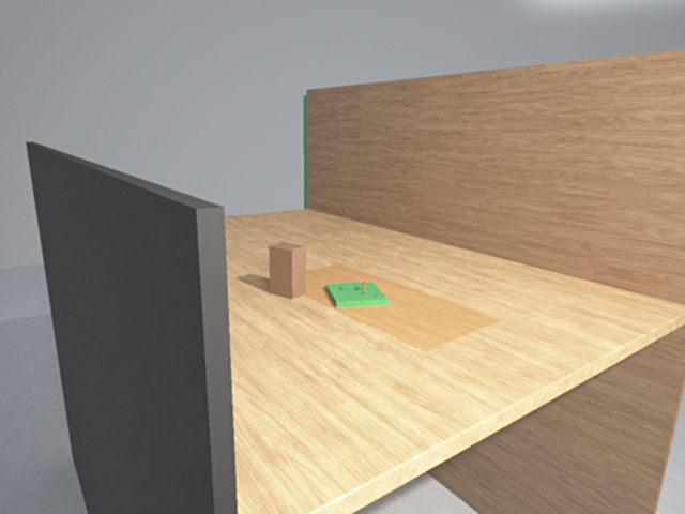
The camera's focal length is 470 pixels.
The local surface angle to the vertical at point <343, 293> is 88 deg.
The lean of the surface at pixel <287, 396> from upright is 90 deg.
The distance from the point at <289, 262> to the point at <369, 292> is 19.5 centimetres.
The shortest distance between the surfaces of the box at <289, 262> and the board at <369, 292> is 5.2 centimetres.
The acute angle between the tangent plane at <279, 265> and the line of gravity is 0 deg.
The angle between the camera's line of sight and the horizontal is 15 deg.
